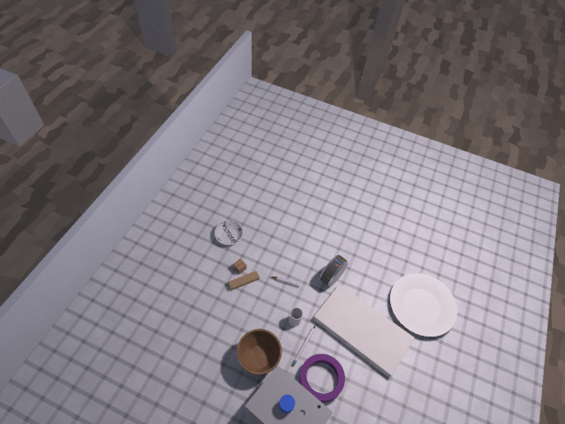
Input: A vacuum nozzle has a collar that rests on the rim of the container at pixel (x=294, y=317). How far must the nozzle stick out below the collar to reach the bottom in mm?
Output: 48 mm
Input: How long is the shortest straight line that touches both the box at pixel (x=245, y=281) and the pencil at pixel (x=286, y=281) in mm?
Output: 29 mm
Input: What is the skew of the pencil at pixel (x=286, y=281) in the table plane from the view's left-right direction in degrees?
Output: 17 degrees
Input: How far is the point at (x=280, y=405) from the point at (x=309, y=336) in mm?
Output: 216 mm
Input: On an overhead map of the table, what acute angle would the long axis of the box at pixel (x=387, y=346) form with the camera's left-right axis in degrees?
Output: 38 degrees
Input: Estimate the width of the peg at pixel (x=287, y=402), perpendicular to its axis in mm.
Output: 33 mm
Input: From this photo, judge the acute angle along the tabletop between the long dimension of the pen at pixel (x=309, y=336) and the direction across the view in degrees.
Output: 59 degrees
